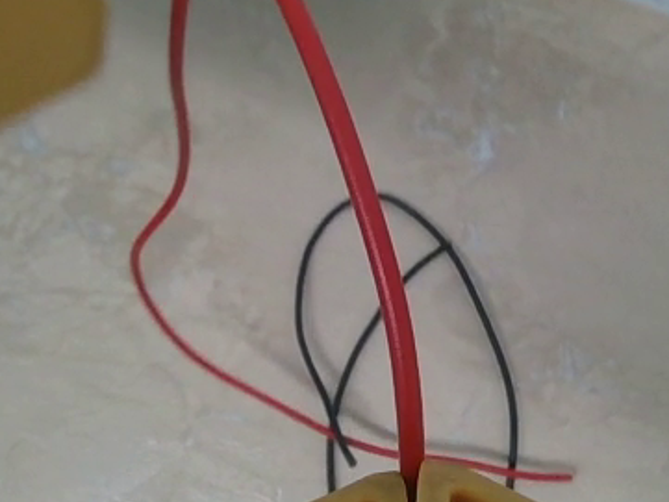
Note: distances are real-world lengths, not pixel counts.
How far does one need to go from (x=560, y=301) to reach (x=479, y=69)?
0.121 m

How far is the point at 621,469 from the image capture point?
29.2 cm

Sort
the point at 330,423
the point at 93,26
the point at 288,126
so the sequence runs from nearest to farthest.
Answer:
1. the point at 93,26
2. the point at 330,423
3. the point at 288,126

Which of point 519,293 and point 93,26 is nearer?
point 93,26

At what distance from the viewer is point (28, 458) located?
33.0cm

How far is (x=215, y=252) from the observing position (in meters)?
0.344

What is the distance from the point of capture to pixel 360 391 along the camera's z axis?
31.7cm

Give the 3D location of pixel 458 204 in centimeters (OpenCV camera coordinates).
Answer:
(5.8, -2.1, 33.4)

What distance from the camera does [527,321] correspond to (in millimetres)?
315

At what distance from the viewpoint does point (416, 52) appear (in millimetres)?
358

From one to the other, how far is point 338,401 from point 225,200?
10.8 cm

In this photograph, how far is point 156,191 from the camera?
0.357 meters

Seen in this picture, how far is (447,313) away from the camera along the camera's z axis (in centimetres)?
32.1

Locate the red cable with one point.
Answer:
(360, 173)

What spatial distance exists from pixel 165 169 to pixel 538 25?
0.196 m

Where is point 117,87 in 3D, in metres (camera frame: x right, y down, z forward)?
(-0.107, -0.081, 0.375)

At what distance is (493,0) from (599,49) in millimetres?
58

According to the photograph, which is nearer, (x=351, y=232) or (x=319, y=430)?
(x=319, y=430)

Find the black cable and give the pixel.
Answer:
[299, 295]
